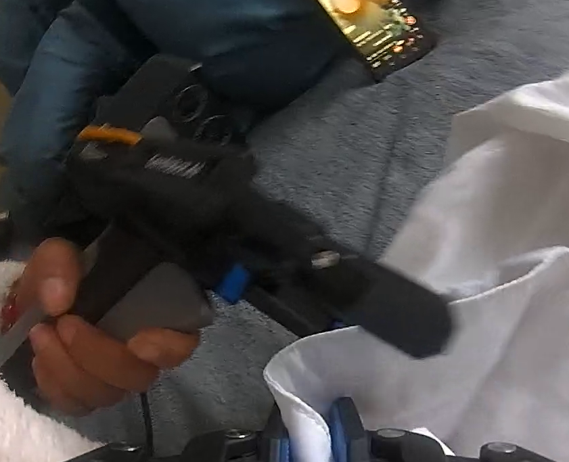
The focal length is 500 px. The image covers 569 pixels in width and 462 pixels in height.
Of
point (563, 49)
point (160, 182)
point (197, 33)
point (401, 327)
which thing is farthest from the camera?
point (197, 33)

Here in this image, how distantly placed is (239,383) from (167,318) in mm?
120

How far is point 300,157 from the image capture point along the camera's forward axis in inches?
17.75

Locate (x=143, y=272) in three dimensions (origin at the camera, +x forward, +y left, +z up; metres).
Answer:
(0.216, 0.062, -0.017)

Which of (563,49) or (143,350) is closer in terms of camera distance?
(143,350)

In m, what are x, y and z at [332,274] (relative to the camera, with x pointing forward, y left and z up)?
(0.159, -0.015, -0.014)

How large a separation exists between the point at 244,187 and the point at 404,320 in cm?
7.6

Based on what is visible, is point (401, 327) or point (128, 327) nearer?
point (401, 327)

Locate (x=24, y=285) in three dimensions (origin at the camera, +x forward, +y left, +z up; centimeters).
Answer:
(23.5, 13.5, -2.4)

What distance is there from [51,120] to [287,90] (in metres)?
0.247

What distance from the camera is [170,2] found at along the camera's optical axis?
453 mm

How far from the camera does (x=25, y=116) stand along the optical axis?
483 mm

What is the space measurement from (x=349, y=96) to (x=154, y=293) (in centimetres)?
31.6

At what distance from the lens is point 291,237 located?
0.172 m

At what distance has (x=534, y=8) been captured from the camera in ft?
1.285

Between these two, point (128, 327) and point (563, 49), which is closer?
point (128, 327)

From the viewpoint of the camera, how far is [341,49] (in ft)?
1.631

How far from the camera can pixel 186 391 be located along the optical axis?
34.2cm

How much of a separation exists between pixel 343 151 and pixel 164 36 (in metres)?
0.221

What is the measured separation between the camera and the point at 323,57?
19.62 inches

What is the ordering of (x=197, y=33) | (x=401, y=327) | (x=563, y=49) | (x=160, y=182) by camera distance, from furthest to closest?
(x=197, y=33)
(x=563, y=49)
(x=160, y=182)
(x=401, y=327)

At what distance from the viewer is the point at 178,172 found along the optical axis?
0.192m

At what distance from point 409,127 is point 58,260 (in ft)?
0.922
